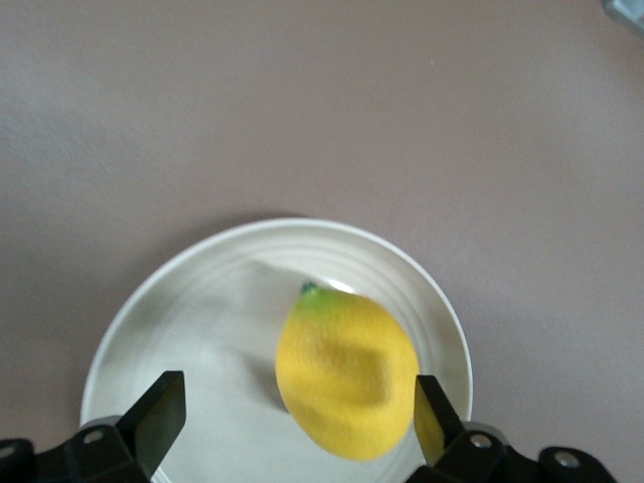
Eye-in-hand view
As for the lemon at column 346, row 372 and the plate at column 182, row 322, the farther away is the plate.
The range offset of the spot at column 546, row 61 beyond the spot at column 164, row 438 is 11.5 centimetres.
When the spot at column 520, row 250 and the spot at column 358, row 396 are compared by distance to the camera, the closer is the spot at column 358, row 396.
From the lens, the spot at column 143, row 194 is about 19.8 centimetres away.
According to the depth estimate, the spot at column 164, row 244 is 20.2 centimetres from the camera.
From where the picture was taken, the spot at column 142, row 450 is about 11.7 centimetres away.
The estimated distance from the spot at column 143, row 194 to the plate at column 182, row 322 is 6.8 centimetres.
